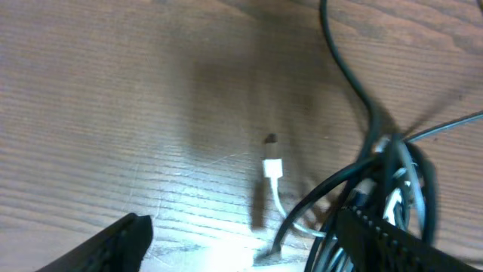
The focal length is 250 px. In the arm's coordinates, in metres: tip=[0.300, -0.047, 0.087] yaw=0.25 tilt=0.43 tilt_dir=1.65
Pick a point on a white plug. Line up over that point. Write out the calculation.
White plug: pixel (272, 168)
Going straight down, the gripper lands at: (232, 175)
Offset right in the picture: about 0.031 m
Offset up in the picture: about 0.005 m
Picture right, in the arm's axes = (cos(yaw), sin(yaw)) = (cos(0.25), sin(0.25)) = (0.969, 0.247)
Picture up, in the arm's axes = (-sin(yaw), cos(yaw)) = (-0.247, 0.969)
Move = offset right * picture right + offset up * picture up = 0.031 * (0.969, 0.247) + 0.005 * (-0.247, 0.969) = (0.029, 0.013) m
New position = tip + move = (0.300, -0.047) + (0.029, 0.013) = (0.329, -0.034) m
Length of the move = sqrt(0.029^2 + 0.013^2) = 0.032 m
Lined up already (within 0.02 m)? 0.032 >= 0.02, so no
